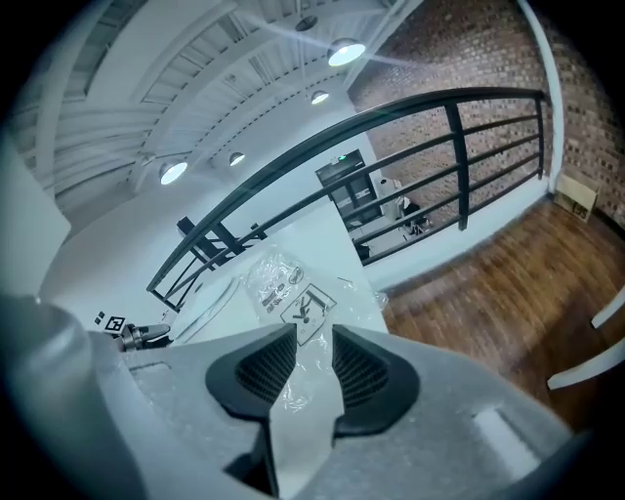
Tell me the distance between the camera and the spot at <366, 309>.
17.3cm
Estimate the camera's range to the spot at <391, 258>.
111.0cm
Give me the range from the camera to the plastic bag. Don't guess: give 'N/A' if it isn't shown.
28.0cm
